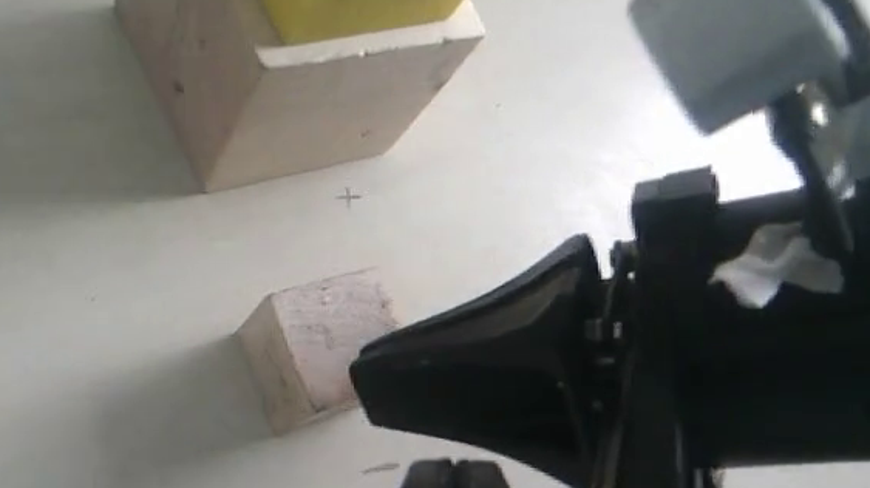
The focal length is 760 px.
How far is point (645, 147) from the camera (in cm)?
39.1
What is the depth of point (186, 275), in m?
0.257
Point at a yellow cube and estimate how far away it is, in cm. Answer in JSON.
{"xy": [309, 10], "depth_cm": 19.8}
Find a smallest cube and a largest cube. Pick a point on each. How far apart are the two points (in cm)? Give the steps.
Smallest cube: pixel (303, 340), depth ≈ 22.7 cm
Largest cube: pixel (261, 108), depth ≈ 22.5 cm
Offset in the image plane ≈ 6.9 cm
Depth offset = 22.7 − 22.5 = 0.2 cm
Distance = √(offset in the image plane² + depth offset²) = √(6.9² + 0.2²) = 6.9 cm
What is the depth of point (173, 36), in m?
0.242
